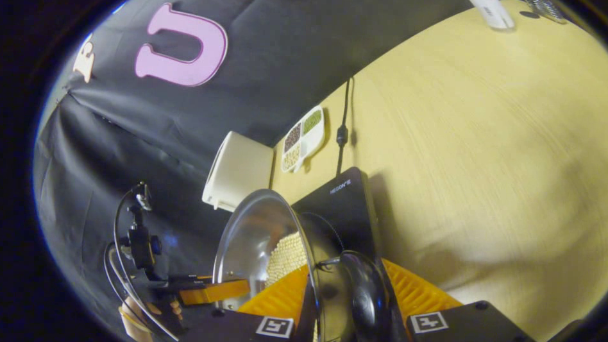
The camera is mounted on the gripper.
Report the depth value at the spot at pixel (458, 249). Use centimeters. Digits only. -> 14.7
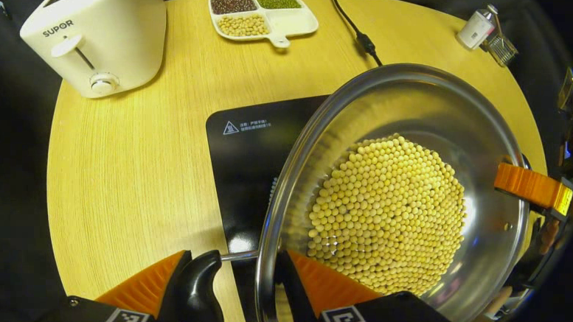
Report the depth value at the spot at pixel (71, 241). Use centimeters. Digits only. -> 17.6
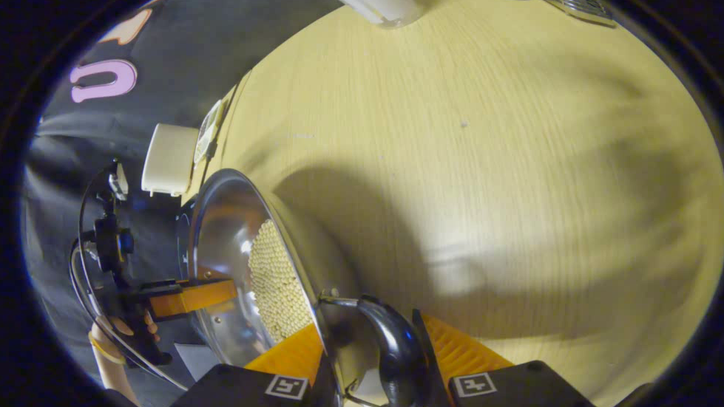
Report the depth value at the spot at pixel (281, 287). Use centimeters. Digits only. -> 22.8
